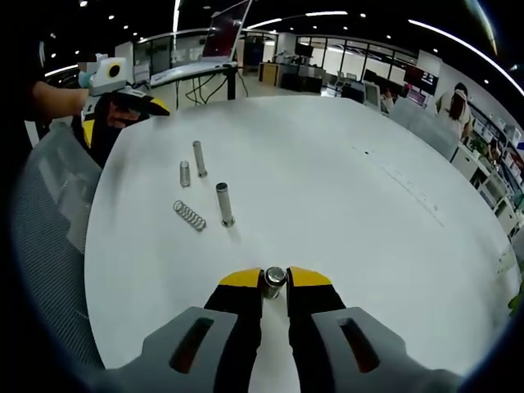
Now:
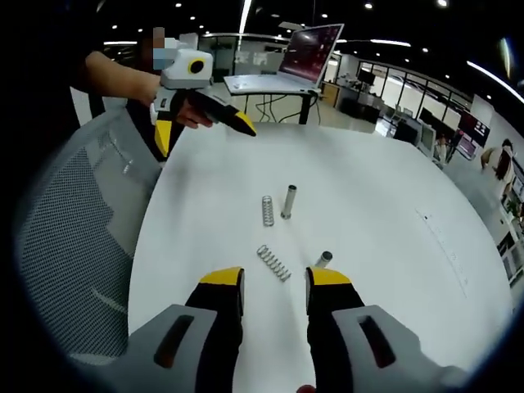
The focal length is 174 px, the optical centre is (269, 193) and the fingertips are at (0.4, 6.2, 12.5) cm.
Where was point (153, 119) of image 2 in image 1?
[82, 123]
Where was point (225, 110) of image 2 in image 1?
[143, 101]
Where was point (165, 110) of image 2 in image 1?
[91, 112]
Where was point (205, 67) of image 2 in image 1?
[121, 69]
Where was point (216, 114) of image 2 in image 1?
[138, 107]
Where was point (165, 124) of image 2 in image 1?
[89, 123]
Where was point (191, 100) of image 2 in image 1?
[115, 101]
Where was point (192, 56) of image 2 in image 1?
[109, 63]
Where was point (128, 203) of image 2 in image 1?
[77, 208]
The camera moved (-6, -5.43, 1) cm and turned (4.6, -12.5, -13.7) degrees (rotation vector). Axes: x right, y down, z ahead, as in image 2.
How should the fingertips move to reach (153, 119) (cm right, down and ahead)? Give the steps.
Same point in image 1: (82, 123)
Lens distortion: too large to triangulate
Depth by eye ≈ 17.6 cm
Right of the camera ≈ -15.2 cm
Down from the camera ≈ -9.7 cm
From the fingertips = (right, down, depth) − fingertips = (-15.2, -9.7, 17.6) − (0.4, 6.2, 12.5) = (-15.6, -15.9, 5.1) cm
Would the fingertips close on that exact spot? no
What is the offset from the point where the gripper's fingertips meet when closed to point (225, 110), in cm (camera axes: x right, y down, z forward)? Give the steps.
Same point in image 1: (143, 101)
Lens distortion: too large to triangulate
Depth by eye ≈ 24.2 cm
Right of the camera ≈ -6.8 cm
Down from the camera ≈ -12.9 cm
From the fingertips = (right, down, depth) − fingertips = (-6.8, -12.9, 24.2) − (0.4, 6.2, 12.5) = (-7.2, -19.1, 11.7) cm
Would the fingertips close on that exact spot? no
